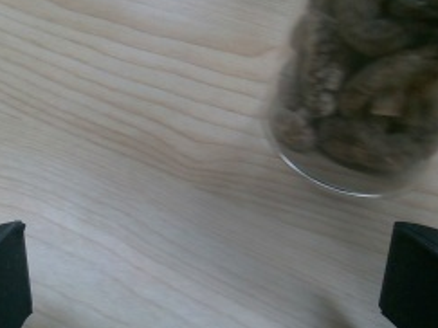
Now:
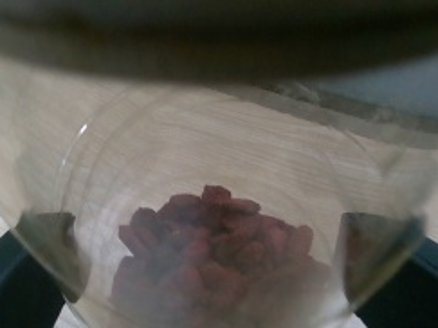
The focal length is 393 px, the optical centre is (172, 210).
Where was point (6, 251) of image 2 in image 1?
on the gripper
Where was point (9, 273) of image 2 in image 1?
on the gripper
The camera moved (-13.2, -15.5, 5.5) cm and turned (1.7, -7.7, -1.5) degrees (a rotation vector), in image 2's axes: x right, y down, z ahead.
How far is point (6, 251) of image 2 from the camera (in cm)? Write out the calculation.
Match in image 1: it moves with the camera, so can't triangulate
Depth ≈ 7.8 cm
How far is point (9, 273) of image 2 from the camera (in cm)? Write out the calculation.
Match in image 1: it moves with the camera, so can't triangulate
Depth ≈ 7.1 cm
